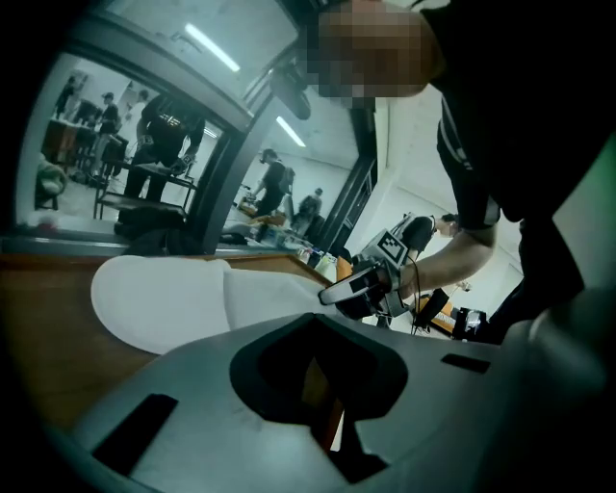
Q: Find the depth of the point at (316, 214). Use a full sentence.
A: Seen from the camera, the point at (316, 214) lies at a depth of 1.93 meters.
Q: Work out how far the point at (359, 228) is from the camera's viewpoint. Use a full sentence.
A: The camera sees the point at (359, 228) at a depth of 2.82 meters.
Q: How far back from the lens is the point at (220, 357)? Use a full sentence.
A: Looking through the camera, the point at (220, 357) is about 0.05 meters away.
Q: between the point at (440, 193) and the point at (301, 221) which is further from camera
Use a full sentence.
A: For the point at (440, 193) versus the point at (301, 221), the deeper object is the point at (440, 193).
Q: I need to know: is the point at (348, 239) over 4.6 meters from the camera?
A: No
